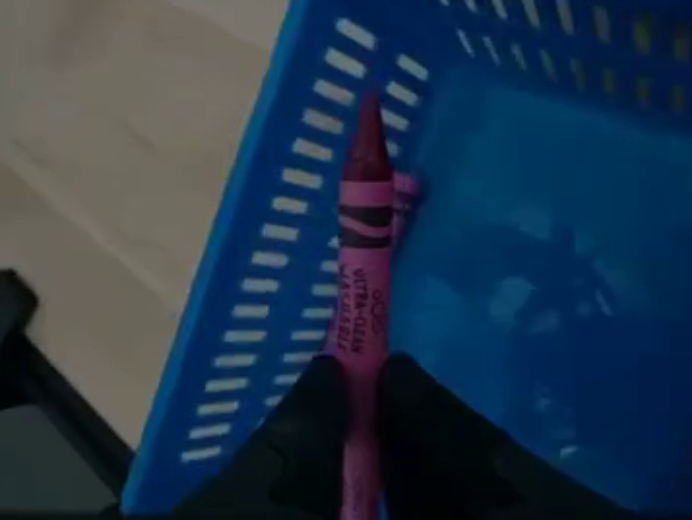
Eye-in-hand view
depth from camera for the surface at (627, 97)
Roughly 0.144 m
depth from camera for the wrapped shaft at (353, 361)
Roughly 0.096 m
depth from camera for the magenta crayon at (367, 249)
Roughly 0.093 m
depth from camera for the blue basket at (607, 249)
Roughly 0.154 m
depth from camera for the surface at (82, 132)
Roughly 0.244 m
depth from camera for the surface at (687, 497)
Roughly 0.144 m
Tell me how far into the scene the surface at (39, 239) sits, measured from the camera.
Roughly 0.256 m
